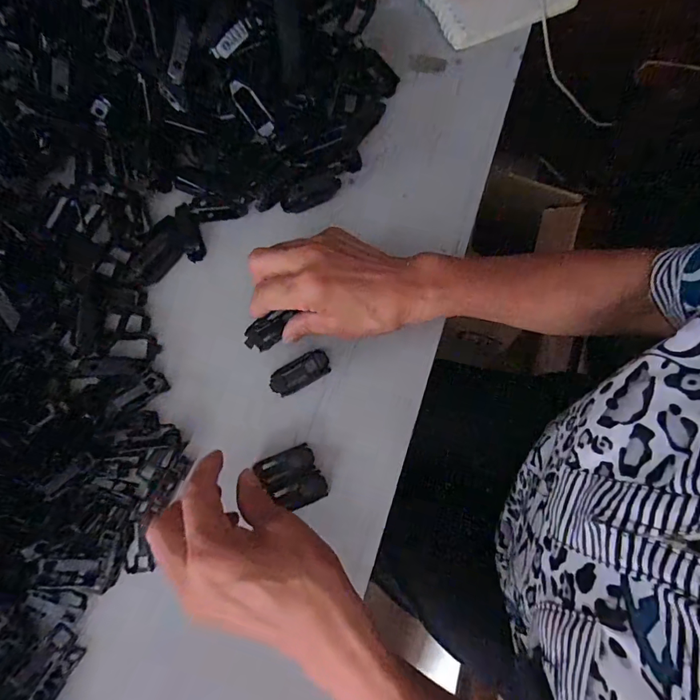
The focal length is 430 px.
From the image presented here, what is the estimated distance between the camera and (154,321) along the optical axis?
36.4cm

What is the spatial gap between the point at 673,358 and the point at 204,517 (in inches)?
10.36

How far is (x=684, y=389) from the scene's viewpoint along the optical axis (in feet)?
0.708

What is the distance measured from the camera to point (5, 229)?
0.349 metres

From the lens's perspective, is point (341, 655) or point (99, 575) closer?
point (341, 655)

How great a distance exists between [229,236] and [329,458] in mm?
210

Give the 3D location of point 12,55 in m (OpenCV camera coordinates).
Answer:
(-0.252, -0.220, 0.323)

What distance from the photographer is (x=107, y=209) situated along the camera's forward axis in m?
0.376

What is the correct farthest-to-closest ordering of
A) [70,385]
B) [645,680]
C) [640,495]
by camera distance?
[70,385]
[640,495]
[645,680]

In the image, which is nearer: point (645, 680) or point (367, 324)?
point (645, 680)

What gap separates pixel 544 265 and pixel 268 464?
0.260m

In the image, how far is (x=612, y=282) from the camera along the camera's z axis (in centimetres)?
32.0

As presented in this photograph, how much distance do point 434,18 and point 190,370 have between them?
41.9 centimetres

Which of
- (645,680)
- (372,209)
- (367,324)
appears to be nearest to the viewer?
(645,680)

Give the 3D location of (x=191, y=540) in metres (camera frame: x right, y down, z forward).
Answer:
(-0.081, 0.098, 0.222)

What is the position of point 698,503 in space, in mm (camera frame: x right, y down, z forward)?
(154, 68, 191)

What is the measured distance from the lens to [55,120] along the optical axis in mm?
347

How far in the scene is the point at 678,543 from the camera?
0.190 m

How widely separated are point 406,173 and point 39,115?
12.04 inches

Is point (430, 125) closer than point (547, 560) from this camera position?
No

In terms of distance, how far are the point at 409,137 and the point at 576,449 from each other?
0.309 m

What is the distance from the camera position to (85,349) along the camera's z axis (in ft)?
1.139

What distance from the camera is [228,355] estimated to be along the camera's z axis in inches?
13.96
